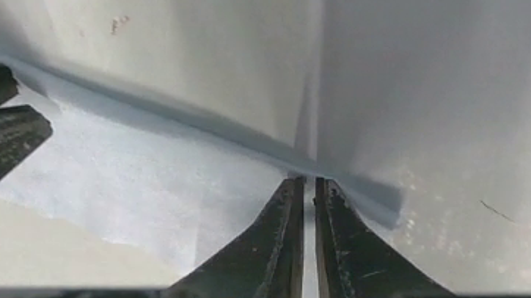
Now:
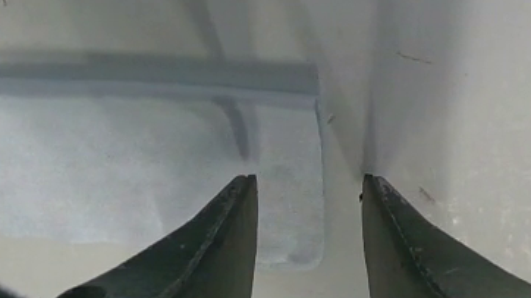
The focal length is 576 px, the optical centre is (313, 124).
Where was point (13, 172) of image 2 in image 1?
[67, 166]
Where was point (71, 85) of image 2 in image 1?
[155, 121]
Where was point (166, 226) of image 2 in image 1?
[202, 256]
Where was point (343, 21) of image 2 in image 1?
[449, 165]
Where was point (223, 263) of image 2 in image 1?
on the gripper
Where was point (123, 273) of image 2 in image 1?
on the gripper
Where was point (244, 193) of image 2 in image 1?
on the gripper
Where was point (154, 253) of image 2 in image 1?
on the gripper
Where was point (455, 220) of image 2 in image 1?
out of view
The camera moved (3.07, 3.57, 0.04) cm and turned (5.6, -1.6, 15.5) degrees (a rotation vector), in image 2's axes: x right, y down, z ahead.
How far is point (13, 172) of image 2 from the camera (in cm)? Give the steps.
Same point in image 1: (67, 166)
Lens distortion: small
Without the rotation = (67, 166) rotated by (-5.6, 1.6, -15.5) degrees = (109, 285)
Shift in y = 285 - 172 = 113 px
Pixels from centre = 285 - 124 = 161 px
Depth = (focal length * move down - pixels from centre * move ahead) / shift = (576 * 3.57 - 161 * 0.04) / 113 = (2056.32 - 6.44) / 113 = 2049.88 / 113 = 18.1 cm
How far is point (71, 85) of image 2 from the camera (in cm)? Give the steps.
Same point in image 1: (155, 121)
Lens distortion: small
Without the rotation = (155, 121) rotated by (-5.6, 1.6, -15.5) degrees = (183, 217)
Shift in y = 217 - 85 = 132 px
Pixels from centre = 217 - 124 = 93 px
Depth = (focal length * move down - pixels from centre * move ahead) / shift = (576 * 3.57 - 93 * 0.04) / 132 = (2056.32 - 3.72) / 132 = 2052.6 / 132 = 15.5 cm
